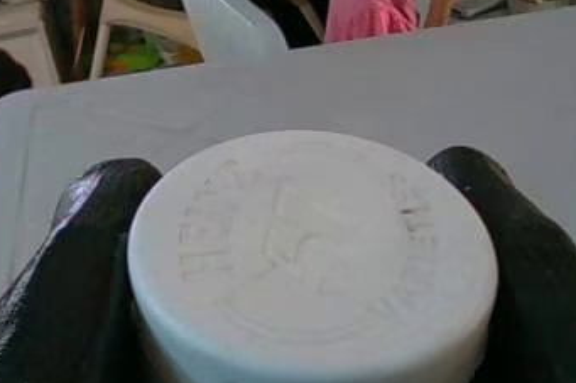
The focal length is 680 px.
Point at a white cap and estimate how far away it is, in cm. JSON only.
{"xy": [315, 275], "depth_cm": 6.5}
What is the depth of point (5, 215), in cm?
38.4
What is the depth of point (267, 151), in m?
0.078
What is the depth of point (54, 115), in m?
0.476
